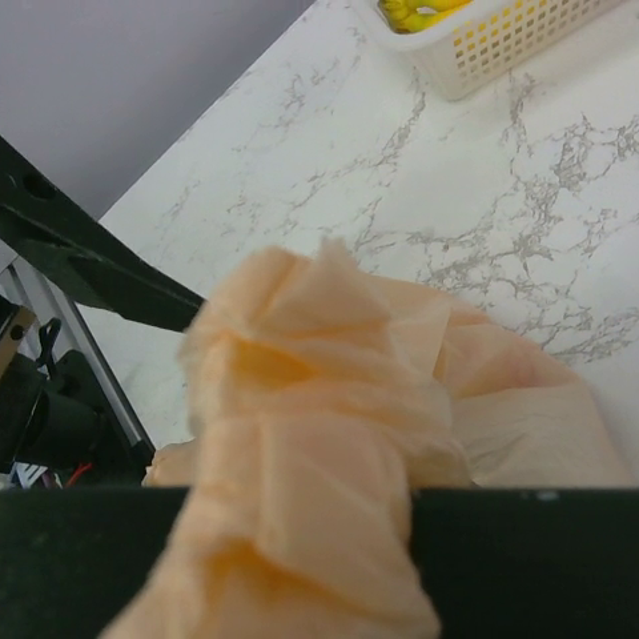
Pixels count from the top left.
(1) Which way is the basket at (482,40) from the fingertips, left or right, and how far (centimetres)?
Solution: Right 9.7 centimeters.
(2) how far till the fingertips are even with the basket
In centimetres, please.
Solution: ~35.7 centimeters.
